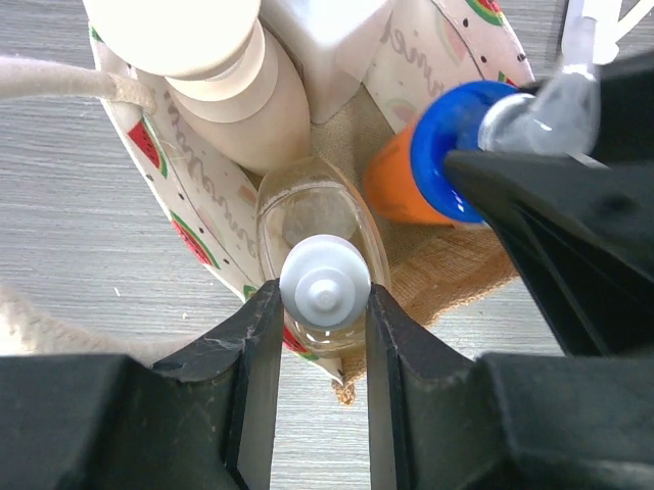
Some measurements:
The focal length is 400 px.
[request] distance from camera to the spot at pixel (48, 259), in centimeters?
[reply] 31 centimeters
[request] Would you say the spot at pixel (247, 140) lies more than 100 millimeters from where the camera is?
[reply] yes
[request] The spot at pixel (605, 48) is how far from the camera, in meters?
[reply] 0.29 meters
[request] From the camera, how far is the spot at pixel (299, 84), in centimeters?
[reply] 19 centimeters
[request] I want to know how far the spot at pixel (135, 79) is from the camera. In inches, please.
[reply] 7 inches
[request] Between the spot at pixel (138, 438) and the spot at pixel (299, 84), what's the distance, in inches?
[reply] 7 inches
